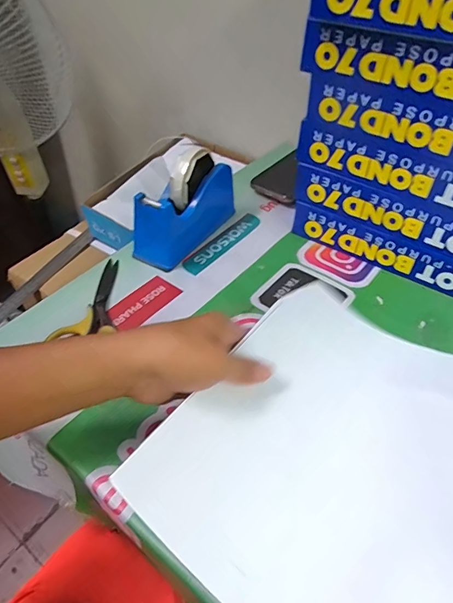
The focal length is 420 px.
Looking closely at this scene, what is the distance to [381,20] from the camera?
36.1cm

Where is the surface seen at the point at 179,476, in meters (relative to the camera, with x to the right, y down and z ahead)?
(-0.032, 0.120, 0.290)

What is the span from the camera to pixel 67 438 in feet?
1.200

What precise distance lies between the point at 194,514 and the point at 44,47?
117.6 cm

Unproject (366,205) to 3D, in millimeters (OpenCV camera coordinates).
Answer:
(164, -113, 495)

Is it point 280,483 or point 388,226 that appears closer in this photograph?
point 280,483

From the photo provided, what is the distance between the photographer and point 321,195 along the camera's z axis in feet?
1.704

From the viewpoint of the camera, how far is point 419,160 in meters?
0.428

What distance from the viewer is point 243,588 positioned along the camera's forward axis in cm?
26.8

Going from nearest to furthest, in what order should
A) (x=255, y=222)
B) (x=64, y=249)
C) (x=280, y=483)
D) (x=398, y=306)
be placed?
(x=280, y=483) → (x=398, y=306) → (x=255, y=222) → (x=64, y=249)

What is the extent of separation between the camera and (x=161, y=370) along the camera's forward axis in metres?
0.295

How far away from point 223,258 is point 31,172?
0.702m

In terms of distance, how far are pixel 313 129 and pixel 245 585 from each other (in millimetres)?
437

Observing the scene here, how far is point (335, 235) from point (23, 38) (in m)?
0.907

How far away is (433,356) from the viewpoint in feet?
1.319

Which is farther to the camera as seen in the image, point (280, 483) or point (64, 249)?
point (64, 249)

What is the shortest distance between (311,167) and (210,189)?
12.6 centimetres

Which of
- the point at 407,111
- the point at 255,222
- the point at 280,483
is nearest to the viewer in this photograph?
the point at 280,483

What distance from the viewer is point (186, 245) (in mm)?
563

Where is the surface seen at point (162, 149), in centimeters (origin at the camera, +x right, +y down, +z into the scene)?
(-12.7, -30.1, 83.6)

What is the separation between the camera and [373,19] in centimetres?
36.3

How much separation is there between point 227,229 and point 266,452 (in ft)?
1.128

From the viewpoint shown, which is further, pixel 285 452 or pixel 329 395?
pixel 329 395
